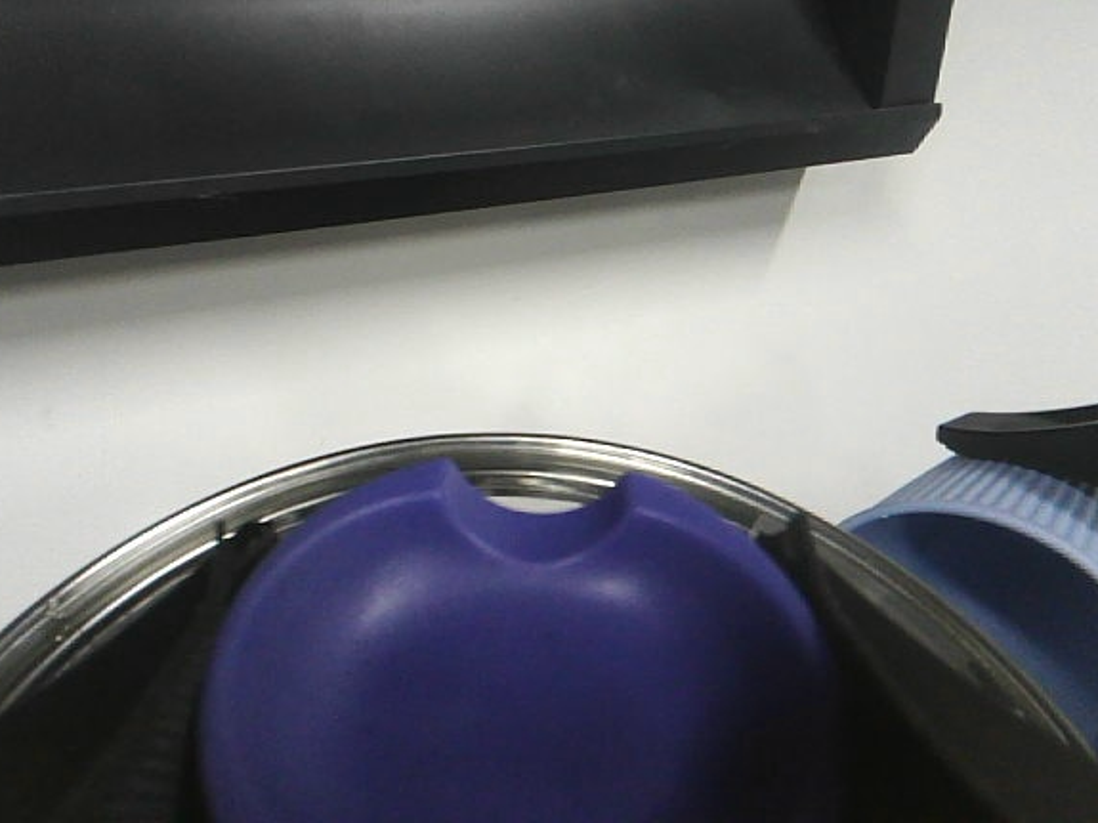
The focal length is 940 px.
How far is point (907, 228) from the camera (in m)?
0.523
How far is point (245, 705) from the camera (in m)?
0.080
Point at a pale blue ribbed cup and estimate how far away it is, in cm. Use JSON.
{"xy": [1028, 550], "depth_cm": 22.5}
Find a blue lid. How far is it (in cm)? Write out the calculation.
Position in the image: (442, 655)
Opposite edges: (218, 642), (823, 642)
Apparent size = 823 - 218 = 605 px
Real size: about 5.5 cm
Distance = focal length * real size / apparent size = 940 * 5.5 / 605 = 8.5 cm
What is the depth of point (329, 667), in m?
0.088
